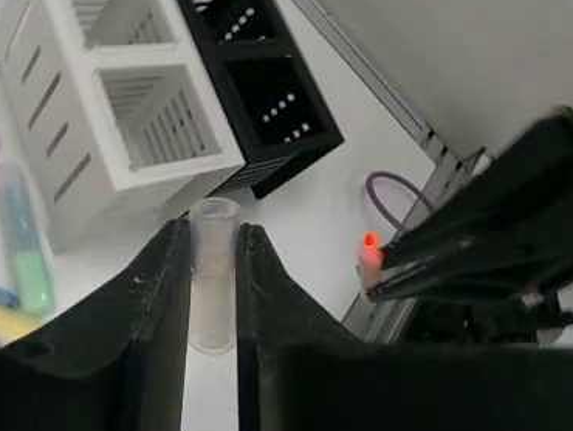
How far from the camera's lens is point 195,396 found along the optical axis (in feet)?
1.617

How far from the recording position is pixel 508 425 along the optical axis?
0.110 feet

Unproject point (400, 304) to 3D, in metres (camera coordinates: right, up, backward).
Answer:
(0.119, -0.093, -0.665)

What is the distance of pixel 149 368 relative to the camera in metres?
0.077

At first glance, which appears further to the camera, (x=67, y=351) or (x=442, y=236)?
(x=442, y=236)

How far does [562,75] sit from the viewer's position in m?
0.782

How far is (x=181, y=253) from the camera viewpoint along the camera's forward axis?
12.0 centimetres

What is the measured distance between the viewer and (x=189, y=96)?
448 mm

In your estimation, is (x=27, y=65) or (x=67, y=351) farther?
(x=27, y=65)

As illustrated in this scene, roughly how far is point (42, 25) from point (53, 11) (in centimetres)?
1.3

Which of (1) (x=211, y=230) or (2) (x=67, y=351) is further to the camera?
(1) (x=211, y=230)

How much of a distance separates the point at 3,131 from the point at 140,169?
0.169 m

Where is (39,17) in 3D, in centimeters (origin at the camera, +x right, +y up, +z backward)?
(-17.3, 13.8, -40.0)

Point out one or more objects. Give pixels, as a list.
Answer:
- clear cap [212,289]

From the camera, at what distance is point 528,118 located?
83.8 cm

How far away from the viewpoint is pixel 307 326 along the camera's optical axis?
0.281ft

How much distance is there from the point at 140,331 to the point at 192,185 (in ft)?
1.333

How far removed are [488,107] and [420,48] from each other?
0.125m
